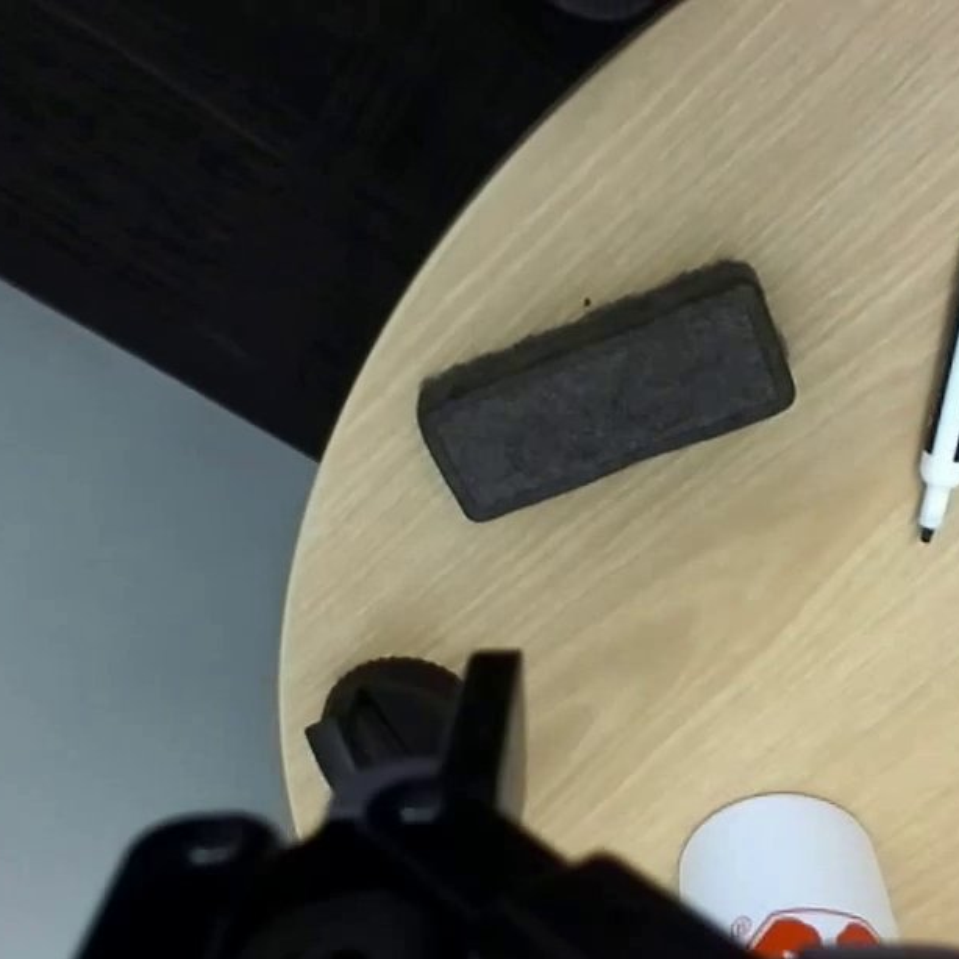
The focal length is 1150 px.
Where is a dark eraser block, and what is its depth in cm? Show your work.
Location: (663, 372)
Opposite edges: (433, 454), (773, 328)
Size in pixels = sqrt((773 - 433)**2 + (454 - 328)**2) = 363 px
Real size ~ 12.3 cm
Distance = focal length * real size / size in pixels = 1150 * 12.3 / 363 = 39.0 cm
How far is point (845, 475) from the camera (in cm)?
43.0
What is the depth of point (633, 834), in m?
0.52
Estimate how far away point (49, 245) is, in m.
1.14
